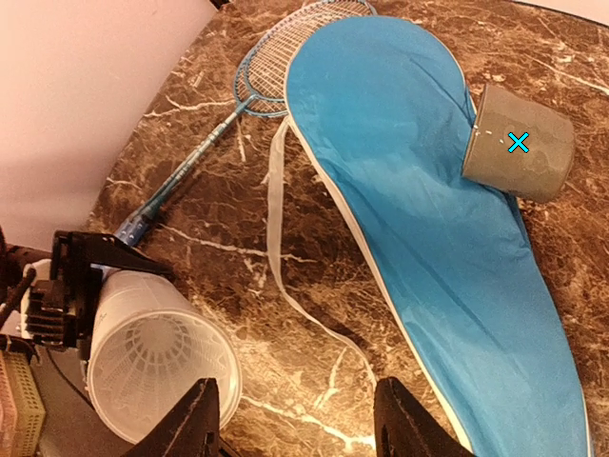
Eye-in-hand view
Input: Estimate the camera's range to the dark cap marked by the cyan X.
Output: 20.6 centimetres.
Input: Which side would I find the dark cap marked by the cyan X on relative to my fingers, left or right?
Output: Right.
